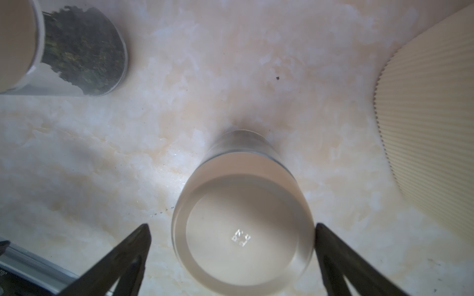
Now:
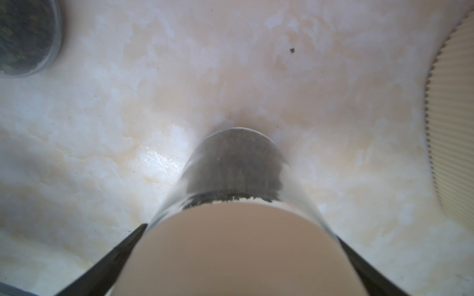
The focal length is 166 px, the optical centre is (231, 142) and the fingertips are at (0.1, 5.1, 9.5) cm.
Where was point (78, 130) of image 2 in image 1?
[127, 132]
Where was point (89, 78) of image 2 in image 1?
[139, 96]
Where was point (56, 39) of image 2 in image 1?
[123, 72]
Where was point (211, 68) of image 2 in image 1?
[223, 90]
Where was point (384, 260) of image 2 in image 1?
[363, 244]
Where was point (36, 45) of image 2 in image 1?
[114, 77]
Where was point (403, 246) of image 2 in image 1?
[377, 230]
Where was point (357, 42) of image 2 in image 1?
[321, 72]
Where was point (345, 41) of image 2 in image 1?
[313, 72]
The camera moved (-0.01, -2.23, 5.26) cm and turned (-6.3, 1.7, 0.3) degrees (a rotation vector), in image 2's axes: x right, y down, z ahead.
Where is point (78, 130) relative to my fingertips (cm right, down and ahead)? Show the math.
Same point in image 1: (127, 132)
Lens distortion: small
Without the rotation = (127, 132) rotated by (6.3, -1.7, -0.3) degrees = (119, 114)
Parallax in x = 119 - 78 = 41 px
Pixels from centre = 119 - 231 = -112 px
Depth = (focal length * move right - pixels from centre * move ahead) / parallax = (166 * (-0.01) - (-112) * 5.26) / 41 = (-1.66 - (-589.12)) / 41 = 587.46 / 41 = 14.3 cm
Right of the camera = (x - centre x) * depth / focal length = (78 - 231) * 14.3 / 166 = -13.2 cm
Down from the camera = (y - centre y) * depth / focal length = (130 - 142) * 14.3 / 166 = -1.0 cm
Offset = (right, down, depth) - fingertips = (-13.2, -1.0, 14.3) - (0.1, 5.1, 9.5) = (-13.3, -6.1, 4.8) cm
Would the fingertips close on that exact spot? no
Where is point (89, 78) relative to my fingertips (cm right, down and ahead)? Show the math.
Same point in image 1: (139, 96)
Lens distortion: small
Without the rotation = (139, 96) rotated by (6.3, -1.7, -0.3) degrees = (128, 75)
Parallax in x = 128 - 89 = 39 px
Pixels from centre = 128 - 231 = -103 px
Depth = (focal length * move right - pixels from centre * move ahead) / parallax = (166 * (-0.01) - (-103) * 5.26) / 39 = (-1.66 - (-541.78)) / 39 = 540.12 / 39 = 13.8 cm
Right of the camera ≈ -11.9 cm
Down from the camera ≈ -5.0 cm
Offset = (right, down, depth) - fingertips = (-11.9, -5.0, 13.8) - (0.1, 5.1, 9.5) = (-12.0, -10.1, 4.3) cm
Would the fingertips close on that exact spot? no
